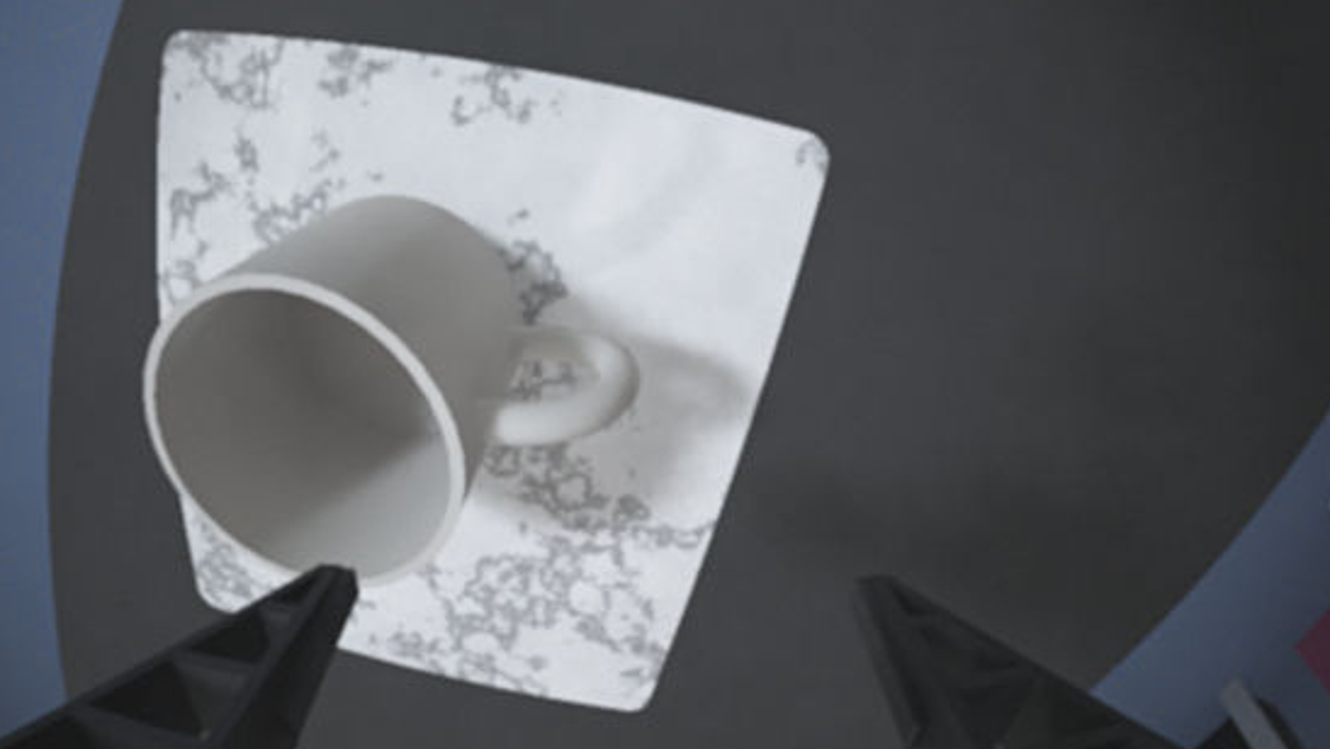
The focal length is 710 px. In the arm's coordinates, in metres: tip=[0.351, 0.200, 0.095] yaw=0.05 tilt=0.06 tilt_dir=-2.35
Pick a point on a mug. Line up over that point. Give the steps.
Mug: at (339, 407)
Spot straight below the gripper: (620, 400)
Error right in the picture: about -0.097 m
Error up in the picture: about -0.037 m
Picture right, in the arm's axes = (cos(yaw), sin(yaw)) = (cos(0.05), sin(0.05)) = (0.999, 0.050)
Picture up, in the arm's axes = (-sin(yaw), cos(yaw)) = (-0.050, 0.999)
Move = error right * picture right + error up * picture up = -0.097 * (0.999, 0.050) + (-0.037) * (-0.050, 0.999) = (-0.095, -0.042) m
New position = tip + move = (0.351, 0.200) + (-0.095, -0.042) = (0.256, 0.158) m
Distance to move = sqrt((-0.095)^2 + (-0.042)^2) = 0.104 m
Lined up before moving (within 0.02 m)? 0.104 >= 0.02, so no
